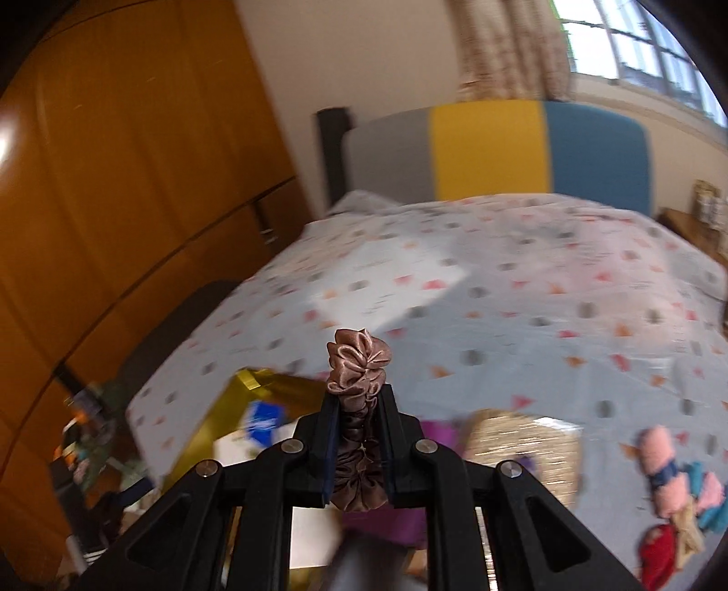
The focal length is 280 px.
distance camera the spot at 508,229 64.6 centimetres
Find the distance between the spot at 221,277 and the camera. 117.5 centimetres
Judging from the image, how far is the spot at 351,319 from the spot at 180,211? 95.6 centimetres
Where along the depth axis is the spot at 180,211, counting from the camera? 93.8 centimetres
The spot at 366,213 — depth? 96.9 centimetres
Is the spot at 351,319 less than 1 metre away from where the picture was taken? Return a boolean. True
